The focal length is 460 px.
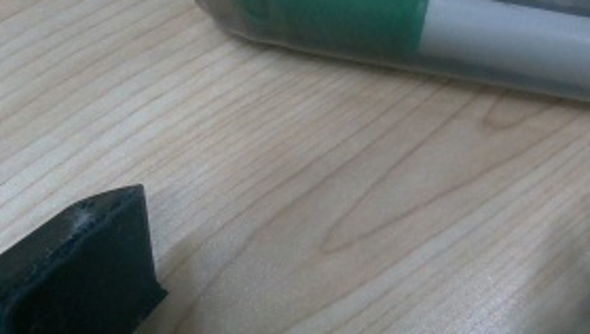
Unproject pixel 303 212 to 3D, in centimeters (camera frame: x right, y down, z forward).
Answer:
(0.2, 1.1, 10.6)

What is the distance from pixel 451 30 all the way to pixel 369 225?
0.047 m

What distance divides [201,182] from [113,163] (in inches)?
0.89

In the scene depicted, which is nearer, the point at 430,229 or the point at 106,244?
the point at 106,244

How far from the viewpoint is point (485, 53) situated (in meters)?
0.102

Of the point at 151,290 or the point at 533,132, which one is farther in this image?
the point at 533,132

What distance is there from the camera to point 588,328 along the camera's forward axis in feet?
0.296

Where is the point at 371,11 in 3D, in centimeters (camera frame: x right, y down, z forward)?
(1.7, -3.4, 10.2)

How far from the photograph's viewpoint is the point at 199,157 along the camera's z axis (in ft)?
0.375

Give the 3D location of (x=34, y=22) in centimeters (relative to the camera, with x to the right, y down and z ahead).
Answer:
(-7.3, -4.0, 13.7)

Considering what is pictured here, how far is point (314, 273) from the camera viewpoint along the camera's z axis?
0.327ft

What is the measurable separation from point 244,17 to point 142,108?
3.5 cm

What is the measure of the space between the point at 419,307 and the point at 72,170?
0.286ft

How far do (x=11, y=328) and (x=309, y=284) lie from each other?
0.187 feet

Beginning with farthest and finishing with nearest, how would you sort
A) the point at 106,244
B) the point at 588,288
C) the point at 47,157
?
the point at 47,157 > the point at 588,288 > the point at 106,244

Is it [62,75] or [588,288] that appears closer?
[588,288]

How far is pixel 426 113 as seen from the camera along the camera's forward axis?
11.6cm

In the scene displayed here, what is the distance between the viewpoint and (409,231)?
4.03 inches

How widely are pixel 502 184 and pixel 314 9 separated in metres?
0.060

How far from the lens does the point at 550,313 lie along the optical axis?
92 millimetres

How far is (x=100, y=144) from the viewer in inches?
4.63

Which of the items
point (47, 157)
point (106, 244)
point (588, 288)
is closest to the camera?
point (106, 244)

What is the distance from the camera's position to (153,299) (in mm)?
95
